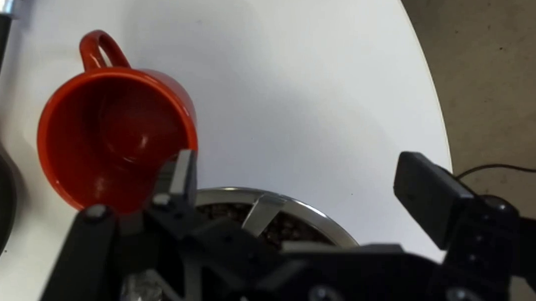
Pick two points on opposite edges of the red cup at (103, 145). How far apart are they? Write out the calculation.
Real size ~ 9.2 cm
Edge pixels: (66, 200), (154, 72)
Apparent size = sqrt((154 - 66)**2 + (200 - 72)**2) = 155 px
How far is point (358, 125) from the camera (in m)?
0.287
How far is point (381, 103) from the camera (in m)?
0.283
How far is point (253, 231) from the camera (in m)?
0.283
